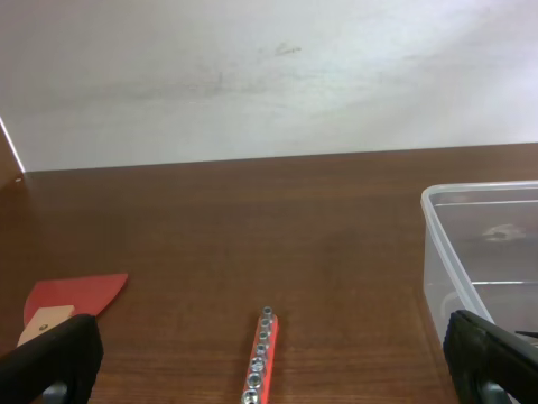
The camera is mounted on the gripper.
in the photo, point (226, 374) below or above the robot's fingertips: below
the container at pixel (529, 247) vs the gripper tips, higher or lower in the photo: higher
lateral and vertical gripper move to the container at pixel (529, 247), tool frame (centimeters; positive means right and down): 22.2, 10.1
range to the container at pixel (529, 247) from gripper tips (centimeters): 31.3
